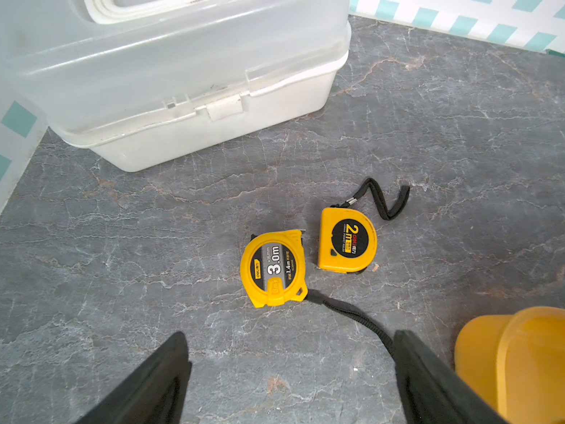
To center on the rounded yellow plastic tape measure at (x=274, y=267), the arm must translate left.
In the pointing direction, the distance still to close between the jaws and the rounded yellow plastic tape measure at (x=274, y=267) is 0.105m.
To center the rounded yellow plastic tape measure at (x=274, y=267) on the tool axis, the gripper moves 0.012m to the left and 0.049m down.
